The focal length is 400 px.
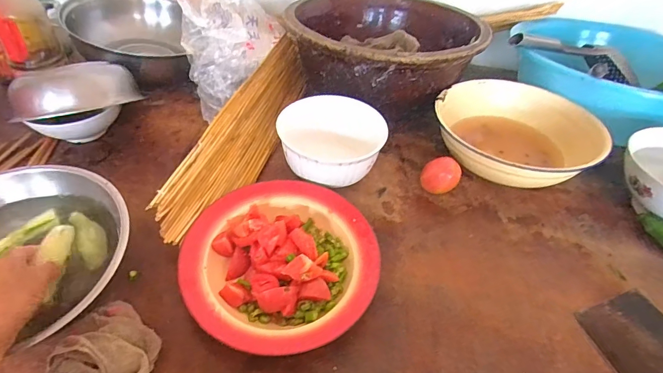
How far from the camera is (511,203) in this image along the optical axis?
59.2 centimetres

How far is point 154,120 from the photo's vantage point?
2.264 feet

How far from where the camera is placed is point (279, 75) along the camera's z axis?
715mm

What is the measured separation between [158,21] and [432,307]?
751mm

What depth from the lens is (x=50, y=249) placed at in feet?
1.43

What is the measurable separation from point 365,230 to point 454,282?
12.4 cm

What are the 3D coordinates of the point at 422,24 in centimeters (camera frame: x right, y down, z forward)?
(19.0, -34.0, 87.1)

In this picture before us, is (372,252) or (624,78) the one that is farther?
(624,78)

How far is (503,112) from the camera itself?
2.475 feet

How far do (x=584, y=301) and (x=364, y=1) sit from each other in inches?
27.10

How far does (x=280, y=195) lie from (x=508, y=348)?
32.6cm

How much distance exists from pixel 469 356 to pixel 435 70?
1.378ft

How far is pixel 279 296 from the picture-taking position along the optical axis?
1.445ft

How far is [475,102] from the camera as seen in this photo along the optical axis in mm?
772

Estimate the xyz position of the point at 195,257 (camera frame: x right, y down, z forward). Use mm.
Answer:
(-160, 84, 468)

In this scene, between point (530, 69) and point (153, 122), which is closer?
point (153, 122)

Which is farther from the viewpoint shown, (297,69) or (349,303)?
(297,69)

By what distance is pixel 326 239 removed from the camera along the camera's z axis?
52.0cm

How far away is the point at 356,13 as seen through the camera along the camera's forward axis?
87.8 cm

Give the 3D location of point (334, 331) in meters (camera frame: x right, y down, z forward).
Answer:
(0.003, 0.155, 0.426)

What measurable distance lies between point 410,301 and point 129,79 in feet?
1.73

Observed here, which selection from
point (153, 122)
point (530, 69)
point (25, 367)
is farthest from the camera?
point (530, 69)

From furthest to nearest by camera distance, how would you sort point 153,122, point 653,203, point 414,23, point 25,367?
1. point 414,23
2. point 153,122
3. point 653,203
4. point 25,367
